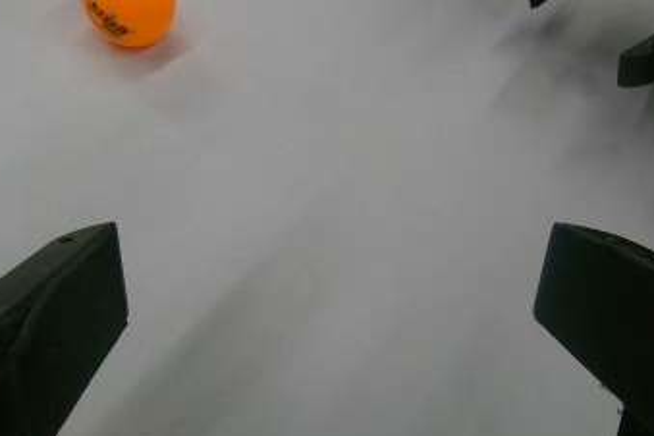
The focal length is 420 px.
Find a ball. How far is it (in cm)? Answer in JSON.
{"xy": [128, 22], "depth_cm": 17.7}
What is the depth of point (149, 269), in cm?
15.5
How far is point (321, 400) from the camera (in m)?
0.147
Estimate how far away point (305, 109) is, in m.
0.204
